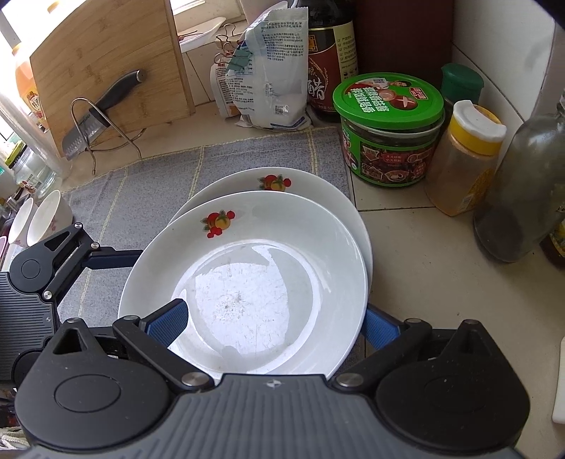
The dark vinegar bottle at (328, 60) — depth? It's 9 in away.
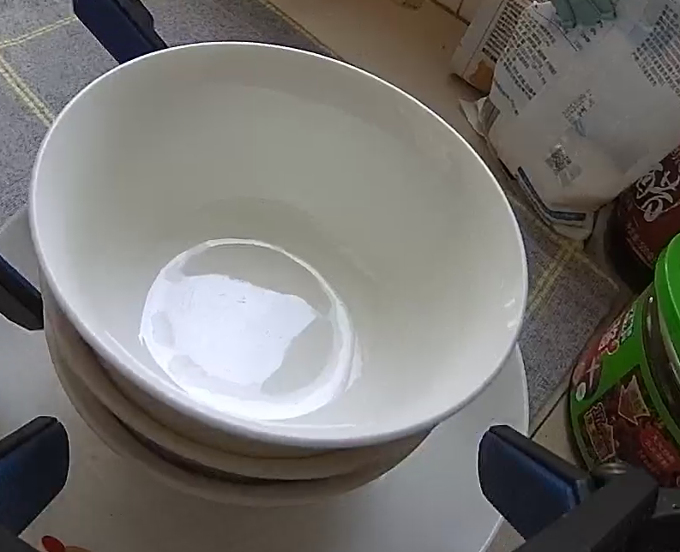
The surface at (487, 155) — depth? It's 13 in away.
